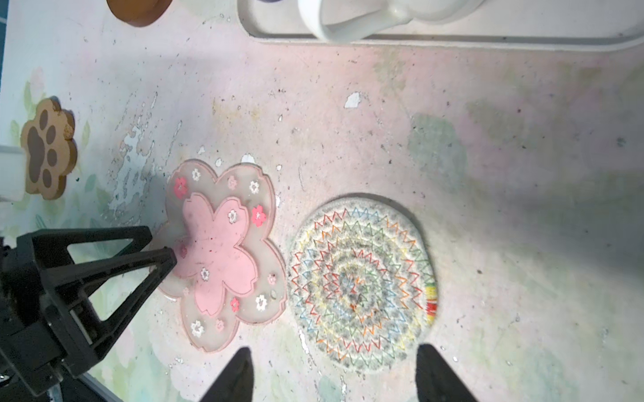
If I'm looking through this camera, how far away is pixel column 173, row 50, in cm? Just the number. 28.6
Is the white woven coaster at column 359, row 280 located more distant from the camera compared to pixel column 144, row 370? Nope
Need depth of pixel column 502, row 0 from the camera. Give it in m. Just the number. 0.160
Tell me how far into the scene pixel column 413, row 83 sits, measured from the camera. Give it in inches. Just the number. 7.3
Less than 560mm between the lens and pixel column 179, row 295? Yep
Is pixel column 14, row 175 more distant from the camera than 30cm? Nope
